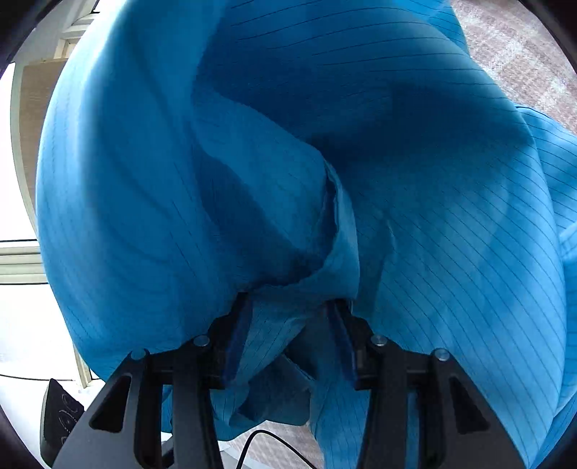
Is the surface at (x=293, y=286) at less than 160 mm from the camera?
yes
Looking at this photo, what's the depth of the surface at (x=283, y=314)? A rough figure will do.
roughly 127 mm
How far does the surface at (x=224, y=385) lie from the point of view of this shot? A rough figure will do.
roughly 66 mm
For this image, determine the depth of the surface at (x=393, y=363). A rough figure will do.
roughly 64 mm
